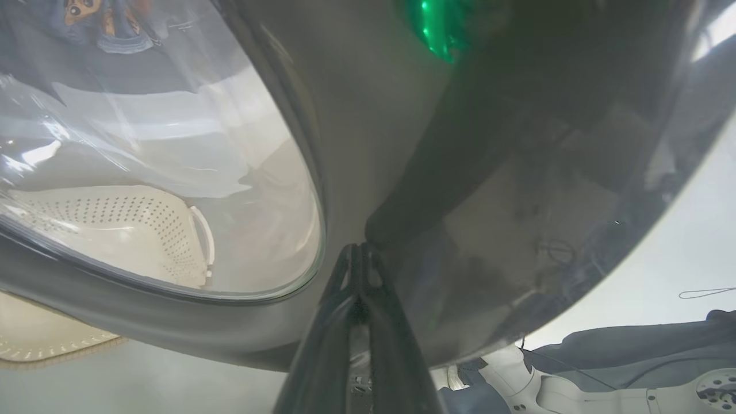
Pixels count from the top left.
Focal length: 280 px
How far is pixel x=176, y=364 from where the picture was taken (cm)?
Approximately 46.4 centimetres.
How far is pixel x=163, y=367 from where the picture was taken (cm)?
Approximately 45.1 centimetres.
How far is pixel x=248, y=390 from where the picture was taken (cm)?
Approximately 51.9 centimetres.
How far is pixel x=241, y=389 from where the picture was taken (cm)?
Approximately 51.4 centimetres.
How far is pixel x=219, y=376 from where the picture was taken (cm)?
Approximately 49.9 centimetres.
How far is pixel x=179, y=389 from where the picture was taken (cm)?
Approximately 45.2 centimetres.
